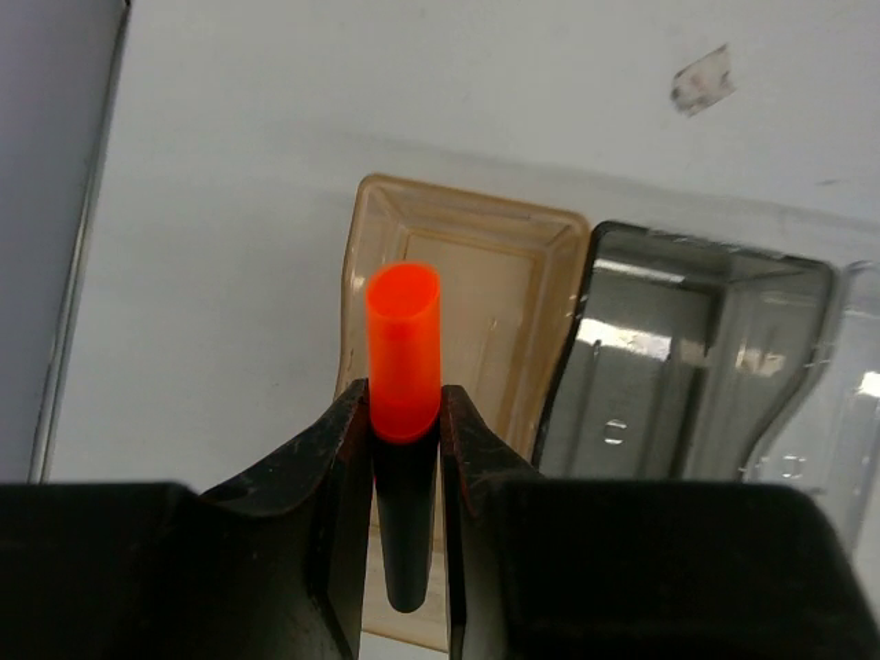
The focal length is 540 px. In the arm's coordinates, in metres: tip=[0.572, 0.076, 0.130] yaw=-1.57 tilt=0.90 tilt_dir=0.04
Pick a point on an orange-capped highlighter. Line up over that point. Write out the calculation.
Orange-capped highlighter: at (402, 345)
Going straight down, the gripper lands at: (410, 395)
Error right in the image ≈ 0.003 m
Error up in the image ≈ 0.014 m
Image right, in the arm's axes = (cos(yaw), sin(yaw)) = (cos(-1.57), sin(-1.57)) = (0.001, -1.000)
Image up, in the arm's axes = (-sin(yaw), cos(yaw)) = (1.000, 0.001)
Move = error right × image right + error up × image up = 0.003 × (0.001, -1.000) + 0.014 × (1.000, 0.001) = (0.014, -0.003) m
Goal = tip + move = (0.572, 0.076) + (0.014, -0.003) = (0.586, 0.073) m
Length of the move = √(0.014² + (-0.003)²) = 0.014 m
Lined up already (within 0.02 m)? 0.014 < 0.02, so yes
